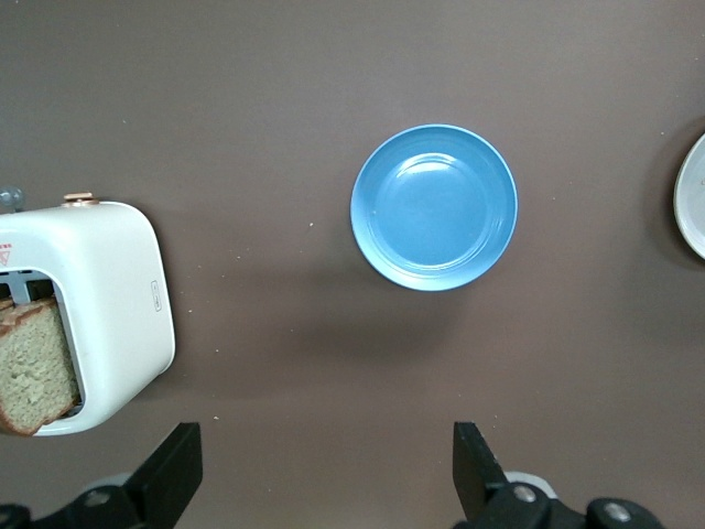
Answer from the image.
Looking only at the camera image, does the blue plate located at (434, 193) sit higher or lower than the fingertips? higher
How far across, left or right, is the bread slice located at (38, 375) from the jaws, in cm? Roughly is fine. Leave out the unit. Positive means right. -28
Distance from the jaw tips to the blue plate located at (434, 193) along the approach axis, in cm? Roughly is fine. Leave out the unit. 37
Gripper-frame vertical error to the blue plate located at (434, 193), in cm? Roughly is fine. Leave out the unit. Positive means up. 12
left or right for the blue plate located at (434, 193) right
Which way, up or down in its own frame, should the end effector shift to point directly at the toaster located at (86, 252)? up
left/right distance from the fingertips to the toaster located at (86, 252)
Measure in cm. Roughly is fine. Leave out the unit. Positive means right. -25
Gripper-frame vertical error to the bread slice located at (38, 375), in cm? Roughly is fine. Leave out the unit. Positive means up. -5
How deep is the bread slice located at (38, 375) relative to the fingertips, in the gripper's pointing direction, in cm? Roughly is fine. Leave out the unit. 22
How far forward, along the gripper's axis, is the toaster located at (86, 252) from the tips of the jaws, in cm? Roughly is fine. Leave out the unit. 24
